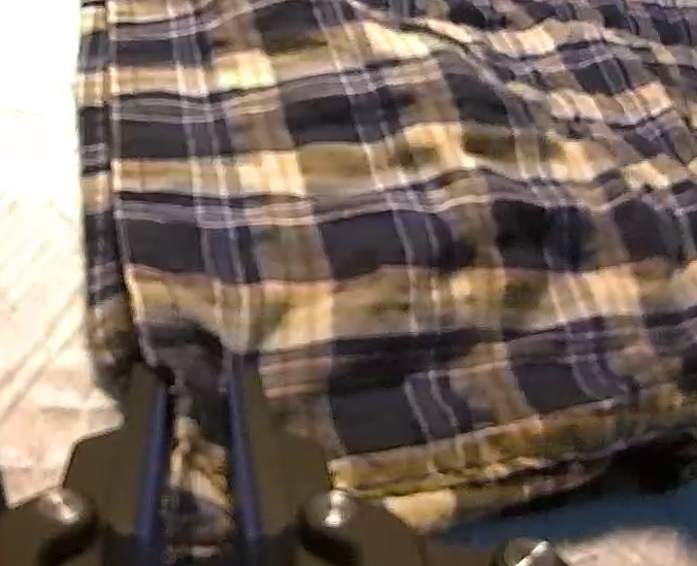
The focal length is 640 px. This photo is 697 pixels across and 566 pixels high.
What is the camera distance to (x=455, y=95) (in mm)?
189

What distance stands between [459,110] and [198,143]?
0.08 metres

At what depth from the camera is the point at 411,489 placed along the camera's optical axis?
0.13 meters

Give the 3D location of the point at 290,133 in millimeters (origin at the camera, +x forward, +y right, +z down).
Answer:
(164, -15, -39)

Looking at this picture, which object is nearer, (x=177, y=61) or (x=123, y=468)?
(x=123, y=468)

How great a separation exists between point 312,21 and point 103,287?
0.362 ft

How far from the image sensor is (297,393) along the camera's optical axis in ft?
0.43

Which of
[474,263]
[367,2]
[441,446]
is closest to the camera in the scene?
[441,446]

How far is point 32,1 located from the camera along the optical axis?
19.2 centimetres

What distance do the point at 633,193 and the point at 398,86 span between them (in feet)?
0.28

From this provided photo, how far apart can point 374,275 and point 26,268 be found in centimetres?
8.2

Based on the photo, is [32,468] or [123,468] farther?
[32,468]

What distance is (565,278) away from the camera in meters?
0.17

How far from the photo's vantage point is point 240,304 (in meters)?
0.13

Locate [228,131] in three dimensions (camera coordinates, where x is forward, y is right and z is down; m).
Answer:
(0.160, -0.030, -0.039)

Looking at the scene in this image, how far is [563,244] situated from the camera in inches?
6.90

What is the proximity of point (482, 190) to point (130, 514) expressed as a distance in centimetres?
12.3

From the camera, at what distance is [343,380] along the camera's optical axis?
0.451 ft

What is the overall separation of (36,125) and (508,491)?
157 millimetres

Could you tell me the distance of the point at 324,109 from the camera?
17.2 centimetres

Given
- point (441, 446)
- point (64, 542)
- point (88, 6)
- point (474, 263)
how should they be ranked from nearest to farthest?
point (64, 542) → point (441, 446) → point (474, 263) → point (88, 6)

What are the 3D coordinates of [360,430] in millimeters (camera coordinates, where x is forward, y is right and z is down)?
(134, 3, 31)

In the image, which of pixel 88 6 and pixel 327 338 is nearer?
pixel 327 338
